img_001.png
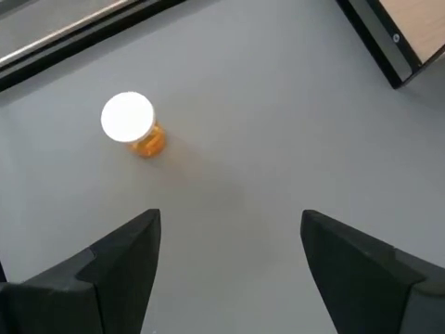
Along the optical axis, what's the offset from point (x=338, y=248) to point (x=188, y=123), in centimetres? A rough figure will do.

23 cm

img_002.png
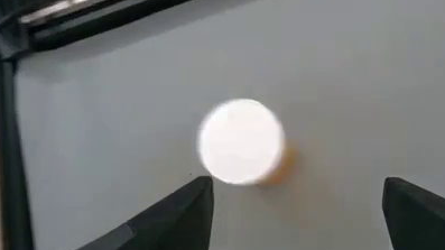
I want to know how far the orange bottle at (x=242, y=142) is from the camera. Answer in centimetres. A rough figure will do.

19 cm

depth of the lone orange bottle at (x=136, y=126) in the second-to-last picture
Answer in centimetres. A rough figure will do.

24 cm

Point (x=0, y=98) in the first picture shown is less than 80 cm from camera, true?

Yes

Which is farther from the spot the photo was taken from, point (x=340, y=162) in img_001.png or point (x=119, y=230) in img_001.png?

Point (x=340, y=162) in img_001.png

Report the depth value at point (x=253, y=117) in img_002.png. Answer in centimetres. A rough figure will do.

19 cm

